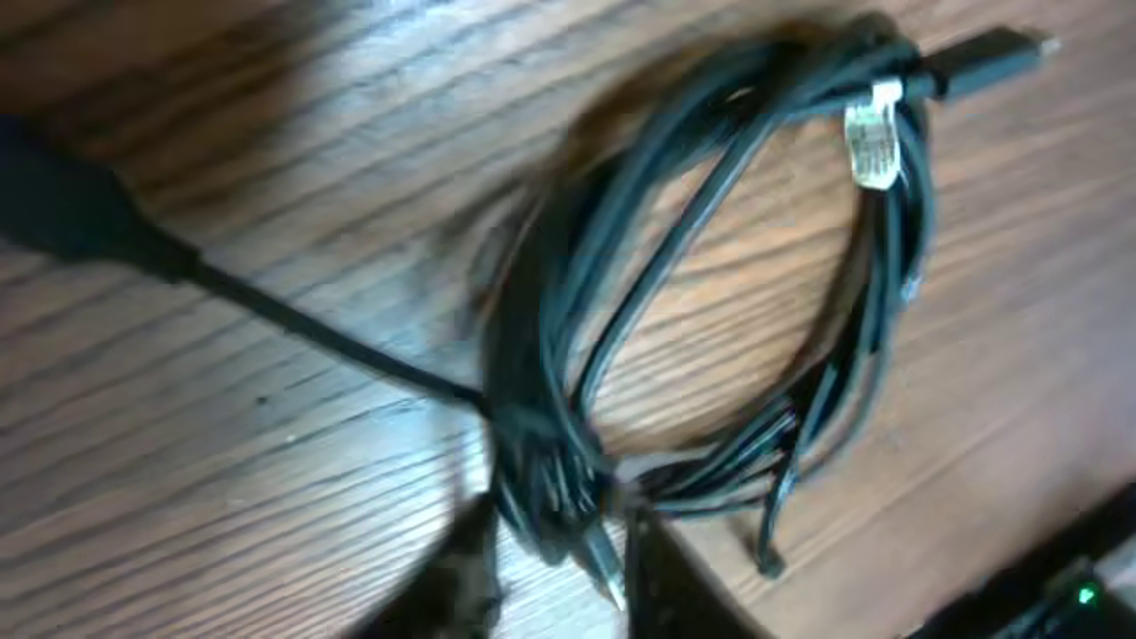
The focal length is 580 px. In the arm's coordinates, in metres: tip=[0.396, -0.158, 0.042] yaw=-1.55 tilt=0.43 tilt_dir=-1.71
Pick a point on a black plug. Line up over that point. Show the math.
Black plug: pixel (73, 219)
Going straight down, the gripper lands at: (482, 376)
Error right in the image ~ -0.061 m
Error up in the image ~ 0.046 m
Image right, in the arm's axes = (cos(yaw), sin(yaw)) = (cos(-1.55), sin(-1.55)) = (0.021, -1.000)
Image up, in the arm's axes = (-sin(yaw), cos(yaw)) = (1.000, 0.021)
Move = error right * image right + error up * image up = -0.061 * (0.021, -1.000) + 0.046 * (1.000, 0.021) = (0.045, 0.062) m
Goal = tip + move = (0.396, -0.158) + (0.045, 0.062) = (0.441, -0.096) m
Distance to move = sqrt(0.045**2 + 0.062**2) = 0.077 m
Lined up already (within 0.02 m)? 0.077 >= 0.02, so no
